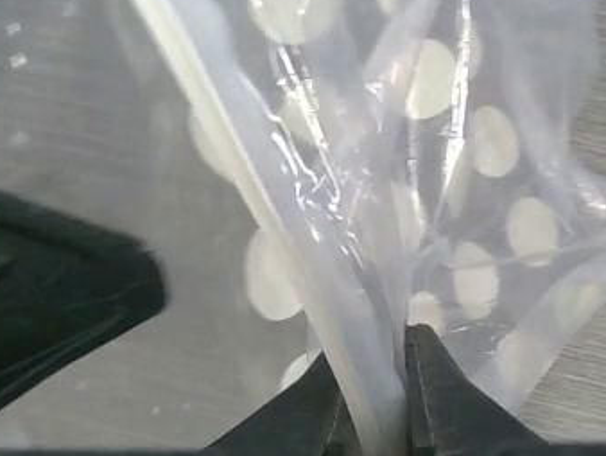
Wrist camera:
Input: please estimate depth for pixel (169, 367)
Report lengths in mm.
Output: 311 millimeters
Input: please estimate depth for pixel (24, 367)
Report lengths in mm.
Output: 142 millimeters
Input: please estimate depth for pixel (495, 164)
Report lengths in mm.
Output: 310 millimeters
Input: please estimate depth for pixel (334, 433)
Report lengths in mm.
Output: 88 millimeters
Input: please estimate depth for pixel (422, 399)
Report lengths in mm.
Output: 100 millimeters
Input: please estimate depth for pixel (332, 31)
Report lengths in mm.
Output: 338 millimeters
